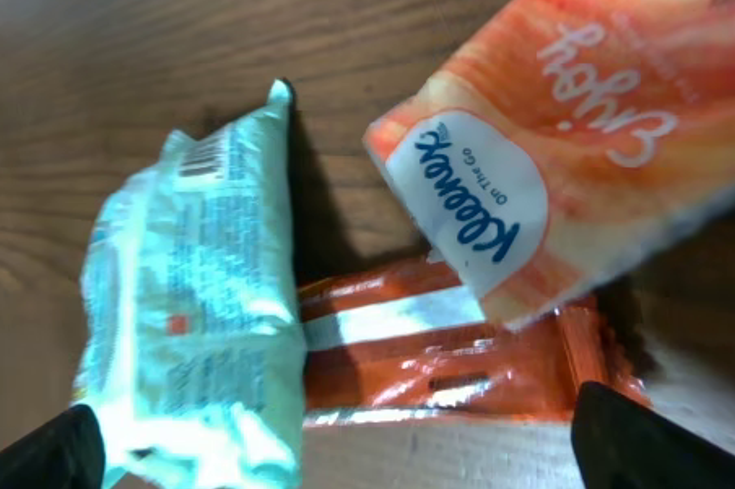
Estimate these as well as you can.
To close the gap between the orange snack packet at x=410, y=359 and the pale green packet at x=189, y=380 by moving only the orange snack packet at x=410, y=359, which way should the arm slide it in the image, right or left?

Left

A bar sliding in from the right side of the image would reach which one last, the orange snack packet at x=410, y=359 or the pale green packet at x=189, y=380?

The pale green packet

